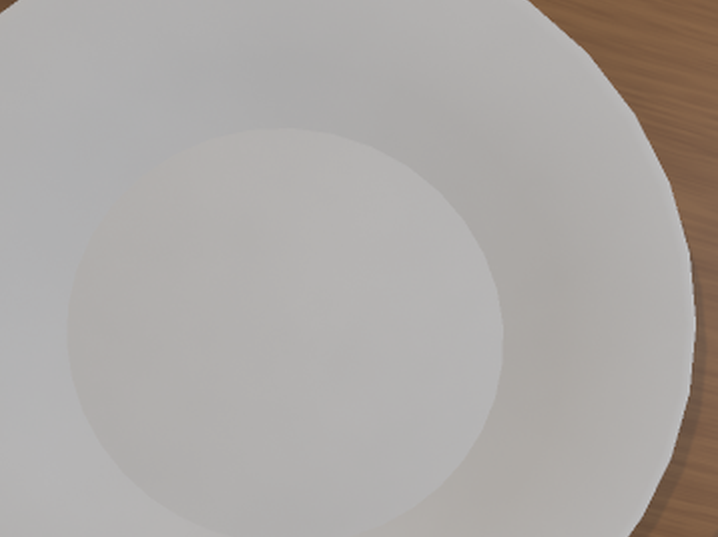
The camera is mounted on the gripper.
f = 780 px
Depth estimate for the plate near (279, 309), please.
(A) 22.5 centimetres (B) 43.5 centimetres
A
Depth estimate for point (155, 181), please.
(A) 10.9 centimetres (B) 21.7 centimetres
B
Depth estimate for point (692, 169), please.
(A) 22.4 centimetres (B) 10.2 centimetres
A
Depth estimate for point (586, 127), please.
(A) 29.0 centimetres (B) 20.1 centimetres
B
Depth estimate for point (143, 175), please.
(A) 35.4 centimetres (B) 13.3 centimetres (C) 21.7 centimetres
C
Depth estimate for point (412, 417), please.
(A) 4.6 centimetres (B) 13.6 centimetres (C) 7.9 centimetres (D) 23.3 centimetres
D
